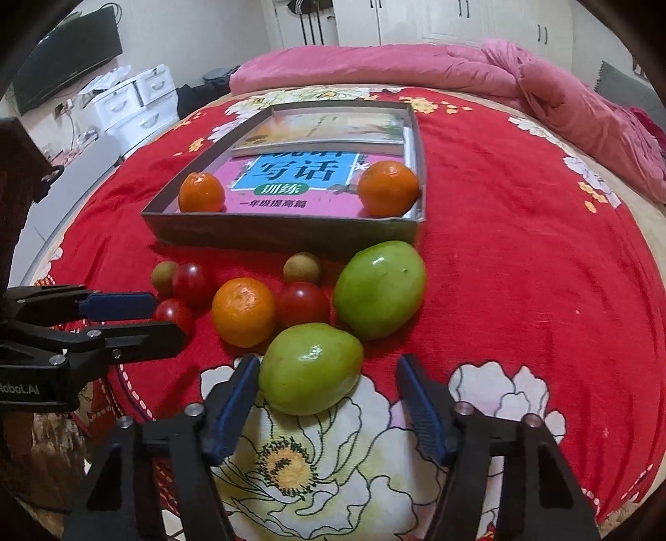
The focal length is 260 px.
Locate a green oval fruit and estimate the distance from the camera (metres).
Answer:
[310,368], 0.102 metres

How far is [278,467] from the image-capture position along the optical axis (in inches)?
3.90

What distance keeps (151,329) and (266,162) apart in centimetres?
21.6

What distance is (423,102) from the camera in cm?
33.4

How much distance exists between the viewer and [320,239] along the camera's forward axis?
14.7 cm

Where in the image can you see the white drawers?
(137, 102)

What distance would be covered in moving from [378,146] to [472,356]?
0.219m

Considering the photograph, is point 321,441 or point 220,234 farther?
point 220,234

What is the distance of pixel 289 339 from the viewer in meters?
0.112

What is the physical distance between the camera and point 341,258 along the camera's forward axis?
15.6 centimetres

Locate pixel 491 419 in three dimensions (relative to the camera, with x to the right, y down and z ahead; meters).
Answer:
(0.054, 0.043, 0.065)

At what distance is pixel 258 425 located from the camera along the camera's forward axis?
4.36 inches

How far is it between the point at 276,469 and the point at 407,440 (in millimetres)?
63

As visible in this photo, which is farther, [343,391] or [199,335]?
[199,335]

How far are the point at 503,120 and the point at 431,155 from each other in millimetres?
240

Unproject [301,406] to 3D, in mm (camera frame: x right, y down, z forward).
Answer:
(-12, 50, 101)

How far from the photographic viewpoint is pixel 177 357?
5.27 inches

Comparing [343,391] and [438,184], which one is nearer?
[343,391]

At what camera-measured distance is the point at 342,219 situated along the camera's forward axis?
130mm
